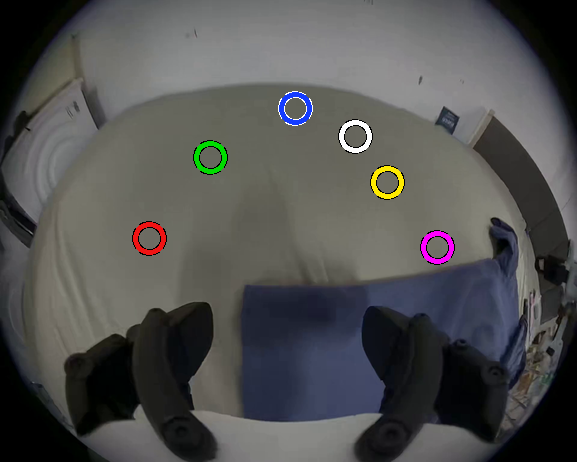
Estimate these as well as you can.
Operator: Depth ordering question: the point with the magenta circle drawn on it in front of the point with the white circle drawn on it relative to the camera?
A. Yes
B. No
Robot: A
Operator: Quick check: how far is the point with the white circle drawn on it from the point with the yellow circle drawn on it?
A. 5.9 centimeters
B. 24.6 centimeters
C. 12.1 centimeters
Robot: C
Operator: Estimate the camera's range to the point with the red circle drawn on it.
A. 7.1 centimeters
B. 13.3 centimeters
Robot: B
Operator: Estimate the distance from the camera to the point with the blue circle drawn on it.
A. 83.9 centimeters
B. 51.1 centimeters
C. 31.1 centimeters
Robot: C
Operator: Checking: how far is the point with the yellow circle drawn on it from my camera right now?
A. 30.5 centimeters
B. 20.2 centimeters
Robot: B
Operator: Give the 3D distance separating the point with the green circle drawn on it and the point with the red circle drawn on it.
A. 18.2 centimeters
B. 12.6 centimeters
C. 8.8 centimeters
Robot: B
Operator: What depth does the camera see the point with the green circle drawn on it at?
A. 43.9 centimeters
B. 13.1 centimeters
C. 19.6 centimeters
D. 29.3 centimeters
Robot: C
